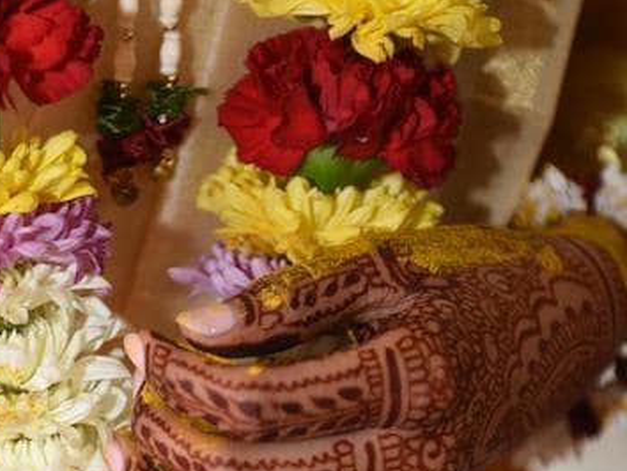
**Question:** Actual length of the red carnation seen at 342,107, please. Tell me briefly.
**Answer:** Probably 2.3 inches.

